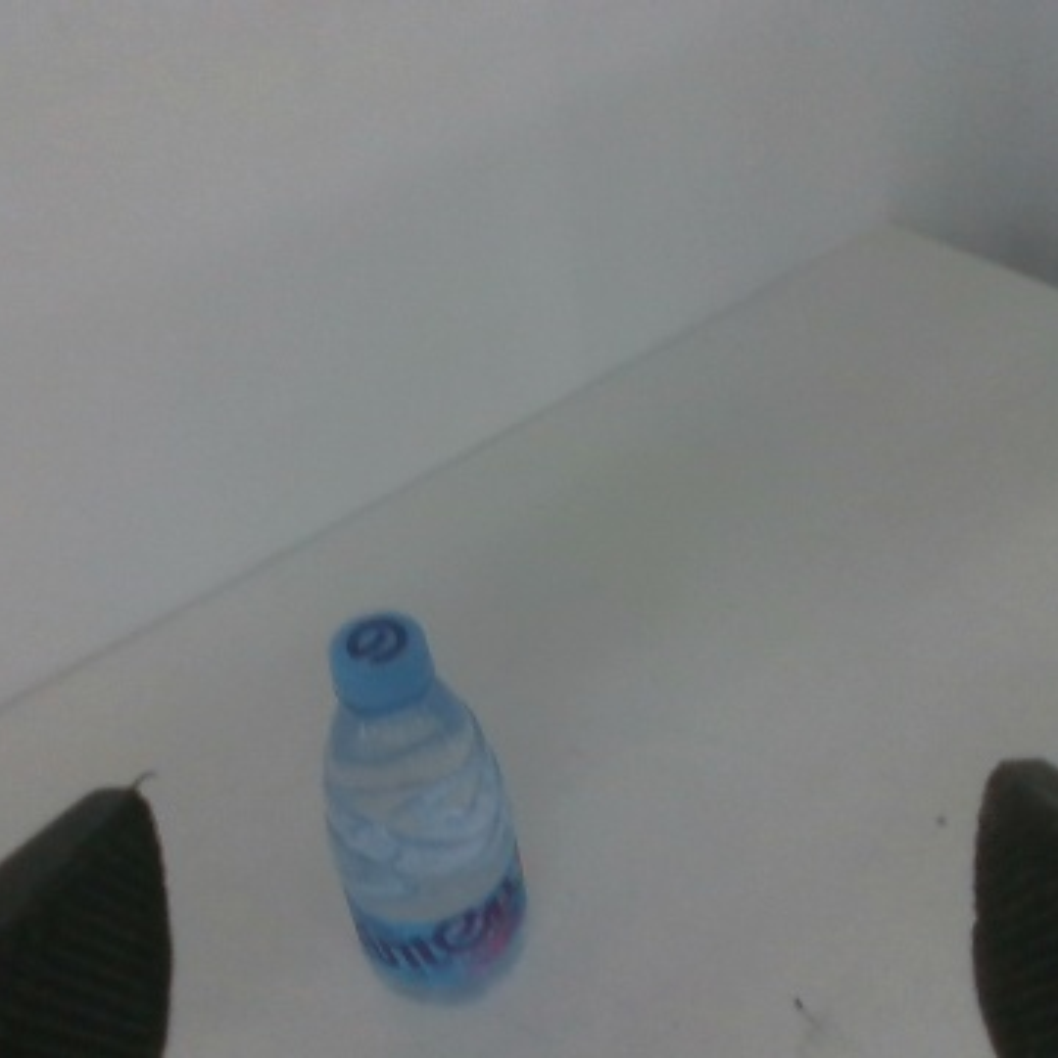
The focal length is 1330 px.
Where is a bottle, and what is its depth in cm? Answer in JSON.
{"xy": [427, 862], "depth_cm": 44.7}
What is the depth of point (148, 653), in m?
0.690
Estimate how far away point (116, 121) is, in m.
0.552
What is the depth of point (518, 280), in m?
0.734
